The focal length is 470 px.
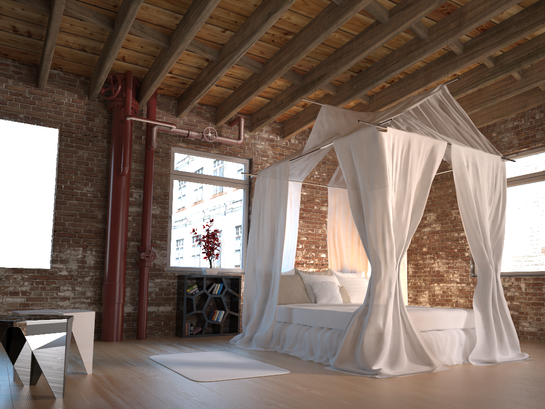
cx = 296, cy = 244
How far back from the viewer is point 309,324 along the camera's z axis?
4778mm

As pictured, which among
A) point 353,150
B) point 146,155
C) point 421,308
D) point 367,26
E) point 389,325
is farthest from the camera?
point 146,155

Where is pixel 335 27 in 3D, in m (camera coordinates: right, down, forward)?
(0.38, -2.15, 4.63)

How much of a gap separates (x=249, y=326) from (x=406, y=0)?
12.4 ft

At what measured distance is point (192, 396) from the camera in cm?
299

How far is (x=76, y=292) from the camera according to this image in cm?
587

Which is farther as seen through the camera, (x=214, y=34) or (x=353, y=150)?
(x=214, y=34)

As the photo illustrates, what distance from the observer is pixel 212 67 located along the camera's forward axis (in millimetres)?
5672

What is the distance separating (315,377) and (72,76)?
498cm

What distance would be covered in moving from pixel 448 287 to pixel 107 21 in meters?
6.03

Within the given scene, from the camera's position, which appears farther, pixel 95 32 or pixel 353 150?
pixel 95 32

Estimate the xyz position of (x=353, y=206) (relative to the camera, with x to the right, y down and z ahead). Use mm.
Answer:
(523, -350, 4302)

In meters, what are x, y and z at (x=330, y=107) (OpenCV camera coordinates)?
(0.36, -1.45, 4.98)

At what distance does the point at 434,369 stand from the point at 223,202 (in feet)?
13.8

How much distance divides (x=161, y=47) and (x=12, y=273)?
10.4 feet

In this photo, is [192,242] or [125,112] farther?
[192,242]

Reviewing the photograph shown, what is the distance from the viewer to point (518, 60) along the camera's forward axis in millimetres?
5476

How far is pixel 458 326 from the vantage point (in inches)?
182

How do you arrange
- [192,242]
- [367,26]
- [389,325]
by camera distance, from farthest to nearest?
[192,242] → [367,26] → [389,325]

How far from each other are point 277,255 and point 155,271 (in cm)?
205

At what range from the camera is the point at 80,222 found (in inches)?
234

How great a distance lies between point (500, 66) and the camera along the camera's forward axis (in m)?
5.67

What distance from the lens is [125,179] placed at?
598cm
